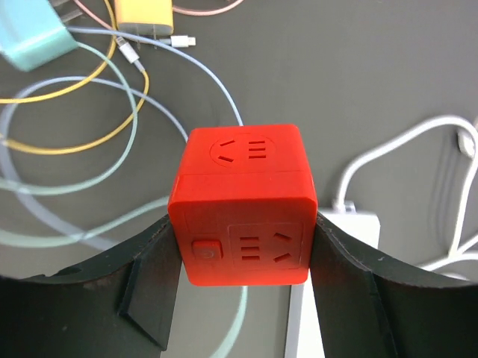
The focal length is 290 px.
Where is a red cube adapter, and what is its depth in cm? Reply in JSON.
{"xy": [243, 205], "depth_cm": 11.0}
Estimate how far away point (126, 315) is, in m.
0.076
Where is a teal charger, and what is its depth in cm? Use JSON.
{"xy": [35, 37], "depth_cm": 19.2}
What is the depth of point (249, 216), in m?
0.113
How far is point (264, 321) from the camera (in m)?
0.291
